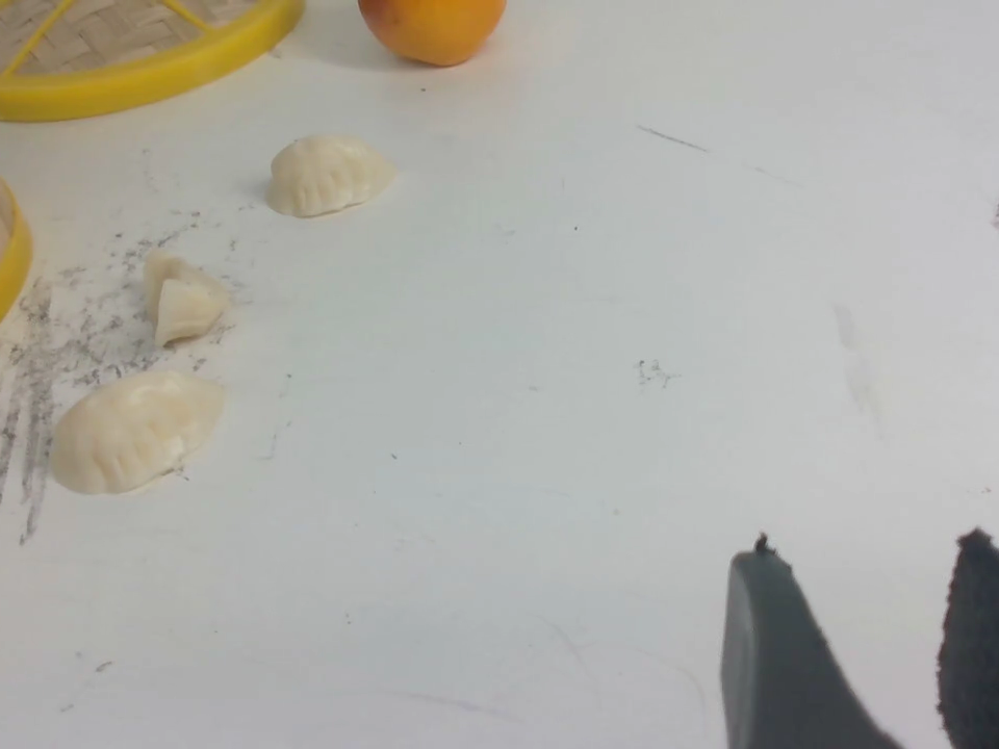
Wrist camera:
Tell me how wide the pale dumpling at pixel x=186, y=294 is.
0.026 m
